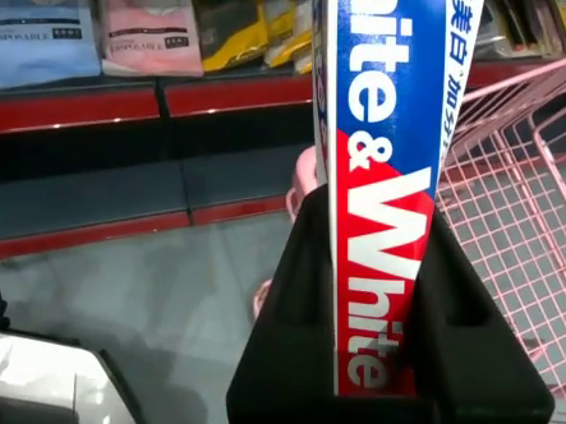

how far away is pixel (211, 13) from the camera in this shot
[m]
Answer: 0.588 m
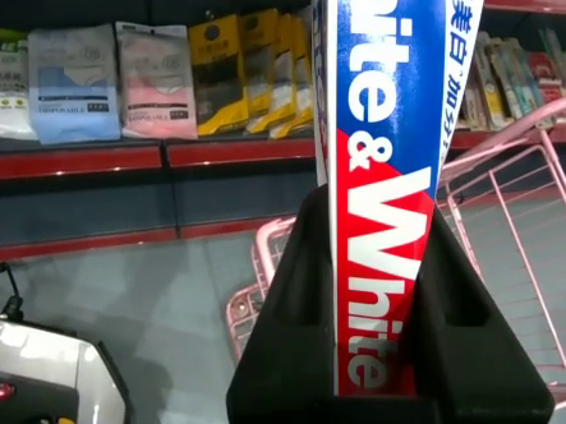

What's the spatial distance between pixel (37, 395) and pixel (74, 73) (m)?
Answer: 0.622 m
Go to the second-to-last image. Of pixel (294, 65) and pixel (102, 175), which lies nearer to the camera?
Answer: pixel (294, 65)
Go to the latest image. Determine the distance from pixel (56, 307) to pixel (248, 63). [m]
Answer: 0.799 m
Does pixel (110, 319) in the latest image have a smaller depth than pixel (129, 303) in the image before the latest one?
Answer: no
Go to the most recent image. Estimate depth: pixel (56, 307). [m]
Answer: 1.119 m
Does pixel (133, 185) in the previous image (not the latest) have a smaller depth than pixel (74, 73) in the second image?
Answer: no
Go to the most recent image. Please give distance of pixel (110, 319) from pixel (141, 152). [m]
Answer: 0.578 m
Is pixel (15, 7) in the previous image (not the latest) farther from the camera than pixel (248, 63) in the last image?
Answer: no
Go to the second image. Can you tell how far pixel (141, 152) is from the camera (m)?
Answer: 0.763 m
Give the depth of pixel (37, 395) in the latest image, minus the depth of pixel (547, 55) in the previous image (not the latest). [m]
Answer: 0.160 m
